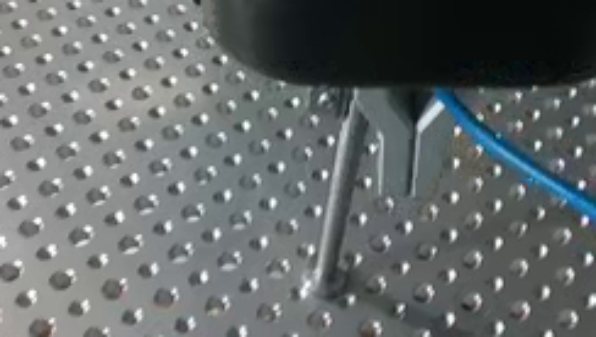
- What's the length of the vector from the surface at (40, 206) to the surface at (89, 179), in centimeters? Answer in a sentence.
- A straight line from the surface at (40, 206) to the surface at (89, 179) would be 2.2 centimeters long.
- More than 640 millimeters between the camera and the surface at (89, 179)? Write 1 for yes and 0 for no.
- 0
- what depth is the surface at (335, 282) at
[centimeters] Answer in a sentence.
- The range from the camera to the surface at (335, 282) is 29.9 centimeters.
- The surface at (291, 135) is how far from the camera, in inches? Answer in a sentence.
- From where the picture was taken, the surface at (291, 135) is about 13.7 inches away.
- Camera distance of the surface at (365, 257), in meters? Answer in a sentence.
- From the viewpoint of this photo, the surface at (365, 257) is 0.311 meters away.
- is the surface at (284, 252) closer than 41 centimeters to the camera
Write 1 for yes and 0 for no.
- 1
